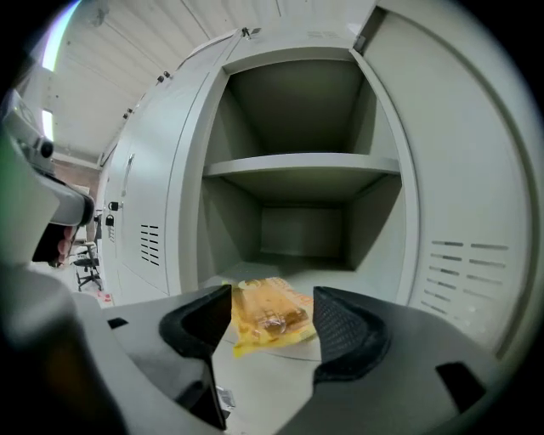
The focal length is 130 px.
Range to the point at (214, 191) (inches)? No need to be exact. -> 9 inches
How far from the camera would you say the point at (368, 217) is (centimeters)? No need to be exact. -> 24 centimeters
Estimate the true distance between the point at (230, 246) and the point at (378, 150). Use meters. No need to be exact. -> 0.38 meters
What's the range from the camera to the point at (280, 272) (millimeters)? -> 305 millimeters
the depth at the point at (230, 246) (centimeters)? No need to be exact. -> 30 centimeters
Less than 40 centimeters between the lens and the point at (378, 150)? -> Yes
